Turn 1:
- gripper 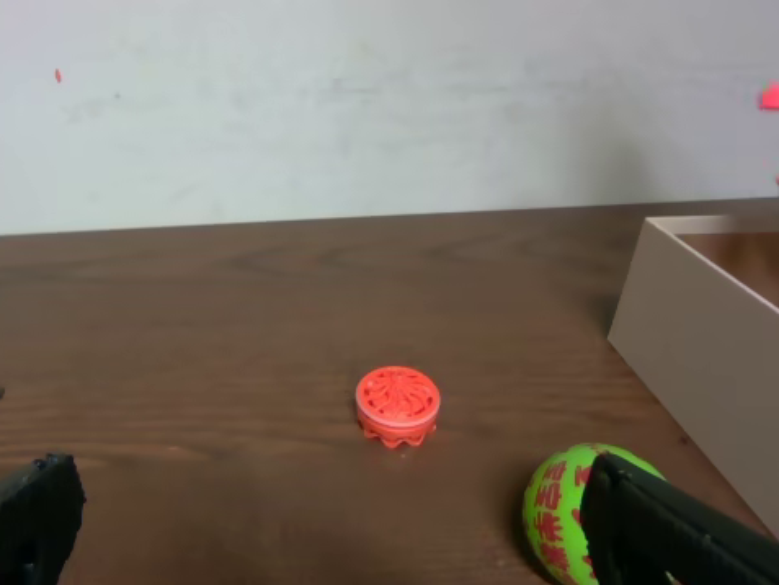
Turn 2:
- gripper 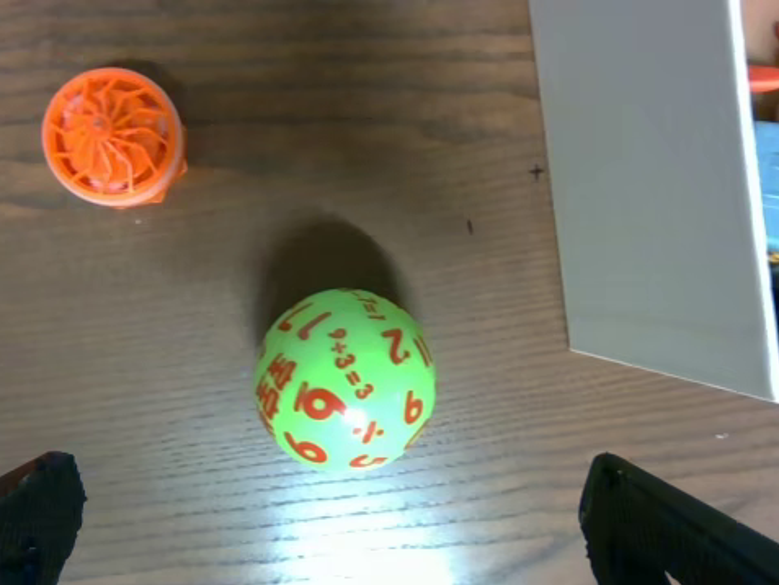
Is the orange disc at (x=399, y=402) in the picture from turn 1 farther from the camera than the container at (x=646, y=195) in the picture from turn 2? yes
